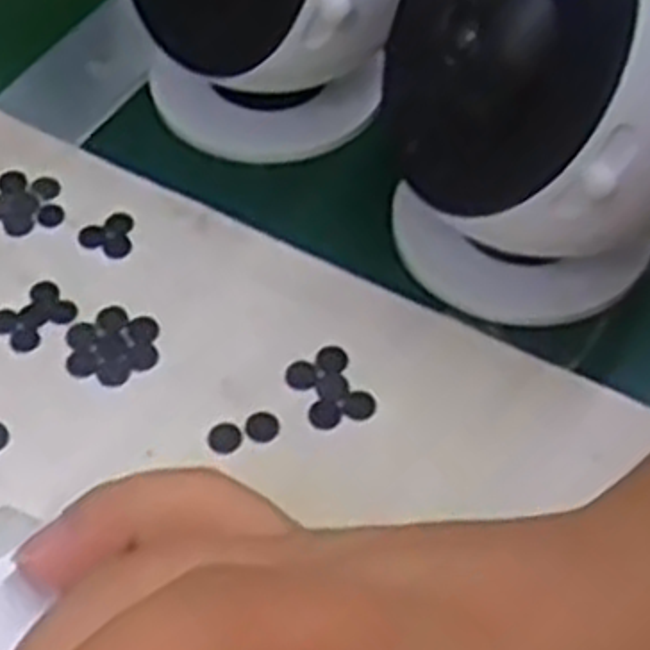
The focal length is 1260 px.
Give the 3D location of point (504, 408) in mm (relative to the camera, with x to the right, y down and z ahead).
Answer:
(54, 25, 378)

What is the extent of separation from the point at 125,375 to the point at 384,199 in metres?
0.108

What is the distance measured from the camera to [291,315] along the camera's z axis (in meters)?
0.400

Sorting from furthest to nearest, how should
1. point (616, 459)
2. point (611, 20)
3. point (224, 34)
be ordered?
1. point (224, 34)
2. point (616, 459)
3. point (611, 20)

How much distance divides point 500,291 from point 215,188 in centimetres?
11.1

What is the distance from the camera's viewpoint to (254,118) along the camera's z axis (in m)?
0.458

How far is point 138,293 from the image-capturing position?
406mm

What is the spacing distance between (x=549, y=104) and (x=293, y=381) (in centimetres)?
11.2

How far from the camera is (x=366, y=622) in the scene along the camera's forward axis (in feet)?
0.540

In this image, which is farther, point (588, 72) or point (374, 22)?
point (374, 22)

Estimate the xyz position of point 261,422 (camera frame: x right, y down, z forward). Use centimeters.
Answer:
(-1.9, 2.9, 37.6)

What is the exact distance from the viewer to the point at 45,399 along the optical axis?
0.380 m

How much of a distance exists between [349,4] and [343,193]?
2.87 inches

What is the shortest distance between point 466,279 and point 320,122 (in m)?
0.084

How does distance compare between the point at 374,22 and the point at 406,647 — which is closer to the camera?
the point at 406,647

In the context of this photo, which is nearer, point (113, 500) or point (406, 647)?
point (406, 647)

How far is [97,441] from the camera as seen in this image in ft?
1.217

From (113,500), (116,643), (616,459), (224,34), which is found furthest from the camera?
(224,34)

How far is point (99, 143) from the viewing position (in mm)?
458

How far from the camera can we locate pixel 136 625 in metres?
0.151

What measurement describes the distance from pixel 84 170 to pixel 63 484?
0.126 m

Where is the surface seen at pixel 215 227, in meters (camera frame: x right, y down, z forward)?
(-0.037, -0.033, 0.427)

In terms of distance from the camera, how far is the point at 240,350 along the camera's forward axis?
39.1 centimetres
